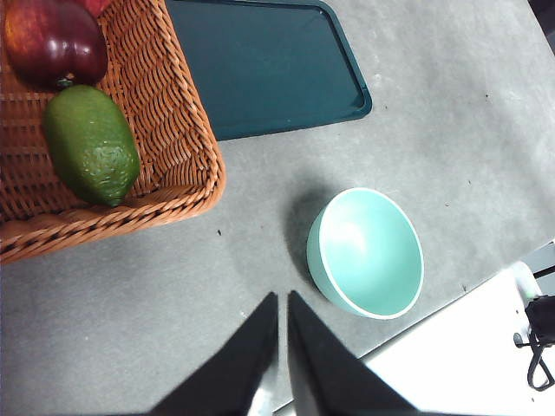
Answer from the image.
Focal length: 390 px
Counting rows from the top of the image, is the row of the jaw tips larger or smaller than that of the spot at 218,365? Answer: Smaller.
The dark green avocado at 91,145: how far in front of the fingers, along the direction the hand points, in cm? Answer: About 15 cm.
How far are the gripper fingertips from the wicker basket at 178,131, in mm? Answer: About 222 mm.
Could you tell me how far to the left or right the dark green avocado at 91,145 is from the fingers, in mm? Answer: Left by 125 mm.
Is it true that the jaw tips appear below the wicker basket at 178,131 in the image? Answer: Yep.
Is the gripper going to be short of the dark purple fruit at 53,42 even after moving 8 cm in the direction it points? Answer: Yep.
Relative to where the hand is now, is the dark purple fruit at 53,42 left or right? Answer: Left.
